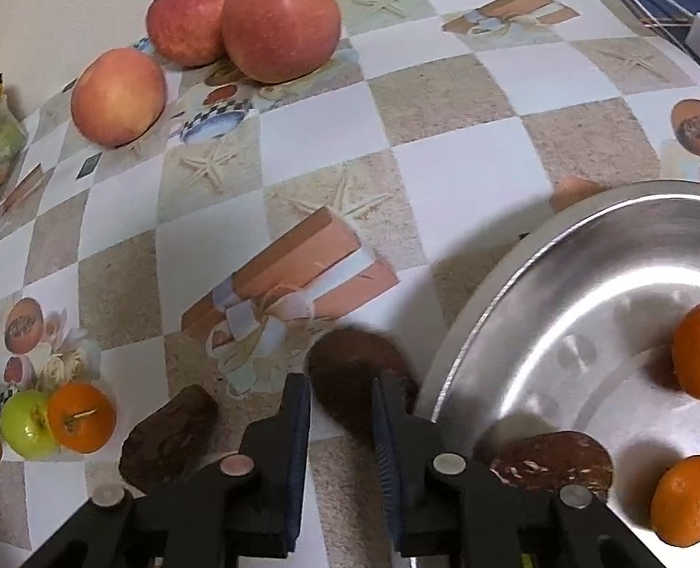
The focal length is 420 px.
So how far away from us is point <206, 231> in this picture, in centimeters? Roughly 20.1 cm.
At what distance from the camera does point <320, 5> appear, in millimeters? I'd say 197 mm.
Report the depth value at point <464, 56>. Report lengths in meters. I'd estimate 0.208 m.
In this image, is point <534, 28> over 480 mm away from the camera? No
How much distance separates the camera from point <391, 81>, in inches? Close to 8.4 in.
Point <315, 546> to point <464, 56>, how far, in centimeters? roughly 25.5 cm
